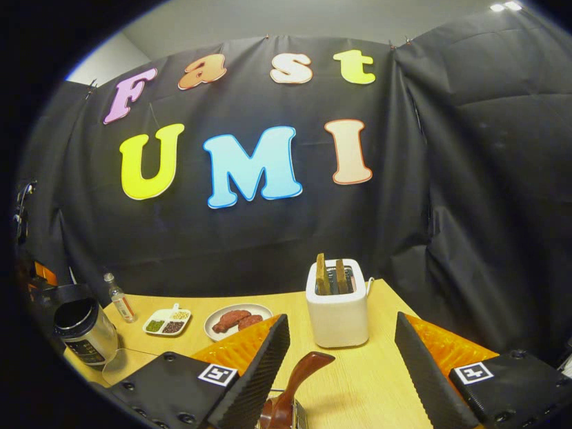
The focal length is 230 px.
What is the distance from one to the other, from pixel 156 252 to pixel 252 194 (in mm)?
489

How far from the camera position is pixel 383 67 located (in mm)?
868

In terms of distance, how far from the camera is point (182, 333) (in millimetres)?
522

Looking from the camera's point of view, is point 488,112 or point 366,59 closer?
point 488,112

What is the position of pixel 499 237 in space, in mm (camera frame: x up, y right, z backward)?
(-80, 700, -478)

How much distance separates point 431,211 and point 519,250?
430 mm

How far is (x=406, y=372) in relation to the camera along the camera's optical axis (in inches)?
10.23

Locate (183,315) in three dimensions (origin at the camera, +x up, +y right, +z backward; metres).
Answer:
(-0.359, -0.364, -0.610)

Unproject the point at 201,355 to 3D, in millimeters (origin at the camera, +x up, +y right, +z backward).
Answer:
(-76, -49, -84)

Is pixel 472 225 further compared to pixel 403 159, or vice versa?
pixel 403 159

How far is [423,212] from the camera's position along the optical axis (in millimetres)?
796

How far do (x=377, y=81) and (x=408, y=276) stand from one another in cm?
108.5

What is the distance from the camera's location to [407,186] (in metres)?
0.818

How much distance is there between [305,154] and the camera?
0.839 meters

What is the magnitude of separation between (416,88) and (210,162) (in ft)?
3.380

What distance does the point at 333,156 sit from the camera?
0.855m

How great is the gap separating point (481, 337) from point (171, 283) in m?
1.244

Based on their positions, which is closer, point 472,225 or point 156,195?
point 472,225

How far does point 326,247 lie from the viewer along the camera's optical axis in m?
0.849

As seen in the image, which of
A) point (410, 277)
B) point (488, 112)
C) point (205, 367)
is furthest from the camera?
point (410, 277)

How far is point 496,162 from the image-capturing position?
474mm

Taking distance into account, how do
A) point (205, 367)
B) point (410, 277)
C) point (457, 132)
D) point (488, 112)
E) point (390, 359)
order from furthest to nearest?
point (410, 277) > point (457, 132) > point (488, 112) > point (390, 359) > point (205, 367)

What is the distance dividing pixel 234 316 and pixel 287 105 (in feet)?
2.885
